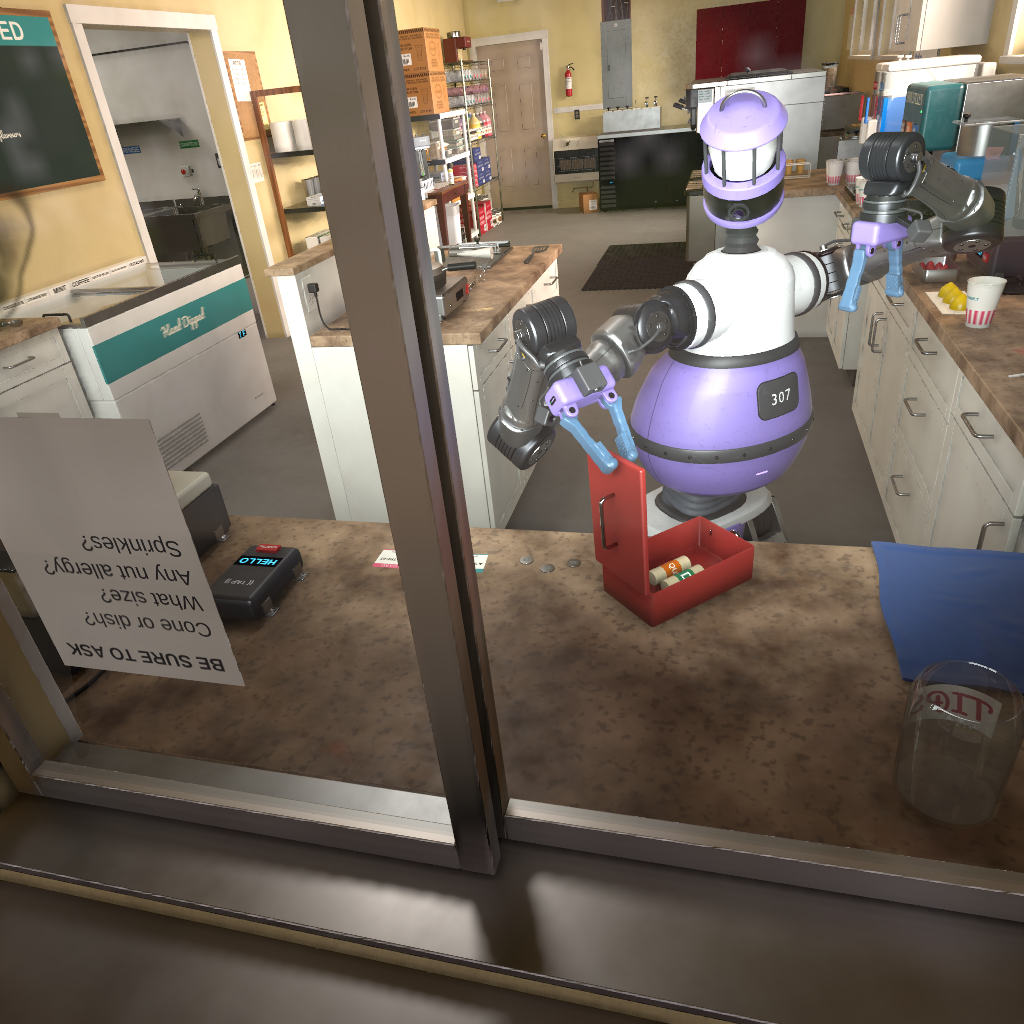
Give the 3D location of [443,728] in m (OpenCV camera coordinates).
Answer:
(-0.056, 0.178, 0.621)

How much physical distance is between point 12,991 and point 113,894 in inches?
4.08

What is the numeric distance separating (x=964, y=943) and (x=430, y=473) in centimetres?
58.3

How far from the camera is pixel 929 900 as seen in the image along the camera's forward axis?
639mm

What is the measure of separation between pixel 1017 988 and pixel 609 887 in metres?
0.323

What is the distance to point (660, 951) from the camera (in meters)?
0.637

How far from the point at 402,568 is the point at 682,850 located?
381mm

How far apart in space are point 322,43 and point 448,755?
0.513m

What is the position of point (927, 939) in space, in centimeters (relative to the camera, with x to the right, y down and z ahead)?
(34.5, 35.5, 62.5)

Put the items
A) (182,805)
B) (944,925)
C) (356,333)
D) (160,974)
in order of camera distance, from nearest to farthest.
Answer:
(356,333)
(944,925)
(160,974)
(182,805)

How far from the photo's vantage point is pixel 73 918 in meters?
0.749

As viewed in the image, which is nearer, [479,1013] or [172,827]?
[479,1013]

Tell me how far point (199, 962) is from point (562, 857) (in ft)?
1.147

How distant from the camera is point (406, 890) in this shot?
0.708 metres

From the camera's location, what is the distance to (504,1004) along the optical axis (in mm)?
641

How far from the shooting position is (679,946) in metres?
0.640

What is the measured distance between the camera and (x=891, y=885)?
2.103 feet

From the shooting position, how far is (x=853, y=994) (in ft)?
1.950

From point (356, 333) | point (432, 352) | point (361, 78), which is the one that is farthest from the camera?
point (432, 352)

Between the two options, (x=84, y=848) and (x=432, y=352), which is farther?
(x=84, y=848)

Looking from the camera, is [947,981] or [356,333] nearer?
[356,333]

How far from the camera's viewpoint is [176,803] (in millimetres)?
783

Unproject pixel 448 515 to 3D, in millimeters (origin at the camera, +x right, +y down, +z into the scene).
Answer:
(-47, 3, 560)
